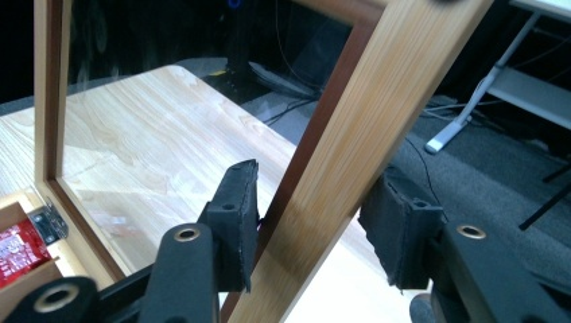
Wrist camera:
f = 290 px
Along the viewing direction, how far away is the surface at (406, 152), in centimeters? Roughly 147.2 cm
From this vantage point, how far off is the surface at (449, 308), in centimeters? Roughly 6.2 cm
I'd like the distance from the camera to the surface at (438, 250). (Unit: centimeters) Roughly 6.7 cm
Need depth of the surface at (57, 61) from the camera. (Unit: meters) Roughly 0.179 m
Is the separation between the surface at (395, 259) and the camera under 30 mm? Nope
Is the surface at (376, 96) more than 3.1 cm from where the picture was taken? Yep
